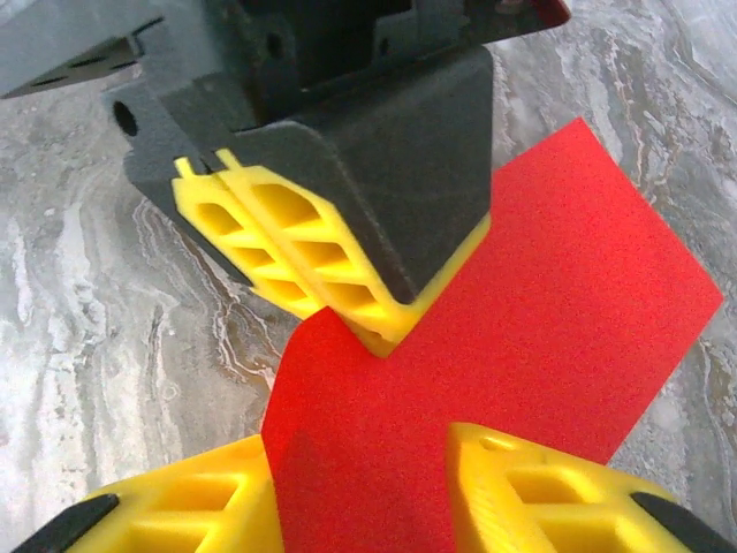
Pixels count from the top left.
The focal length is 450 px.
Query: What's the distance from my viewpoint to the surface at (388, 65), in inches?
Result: 2.9 in.
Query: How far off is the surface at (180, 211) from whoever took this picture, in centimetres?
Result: 8.9 cm.
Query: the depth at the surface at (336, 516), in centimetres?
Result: 11.5 cm.
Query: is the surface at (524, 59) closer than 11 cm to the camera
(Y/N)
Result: N.
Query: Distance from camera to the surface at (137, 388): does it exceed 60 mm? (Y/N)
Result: Y.
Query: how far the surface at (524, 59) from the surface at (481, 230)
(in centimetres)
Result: 17.9 cm.
